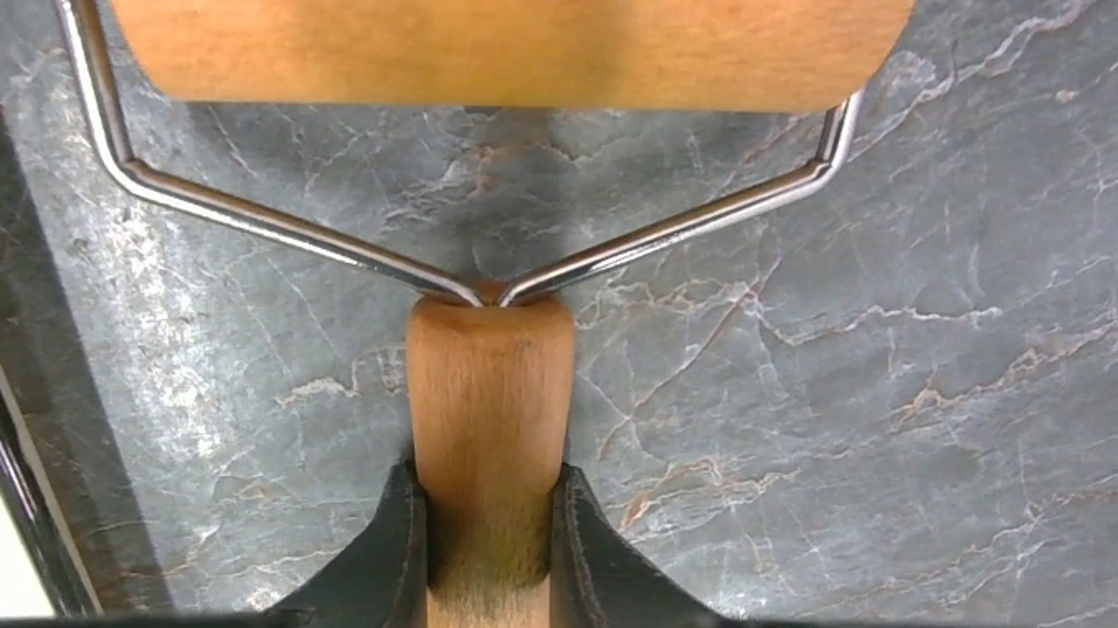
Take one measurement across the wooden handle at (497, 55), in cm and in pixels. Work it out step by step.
Physical size ≈ 9.4 cm
Edges: (136, 55), (885, 55)
Size in pixels = 885 − 136 = 749 px
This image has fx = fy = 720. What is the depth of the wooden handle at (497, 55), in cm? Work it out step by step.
Distance from the camera = focal length × physical size / size in pixels = 720 × 9.4 / 749 = 9.0 cm
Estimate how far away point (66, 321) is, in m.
0.129
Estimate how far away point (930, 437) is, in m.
0.164
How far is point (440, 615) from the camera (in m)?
0.141
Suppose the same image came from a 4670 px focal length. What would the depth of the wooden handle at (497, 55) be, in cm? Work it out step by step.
Distance from the camera = focal length × physical size / size in pixels = 4670 × 9.4 / 749 = 58.6 cm
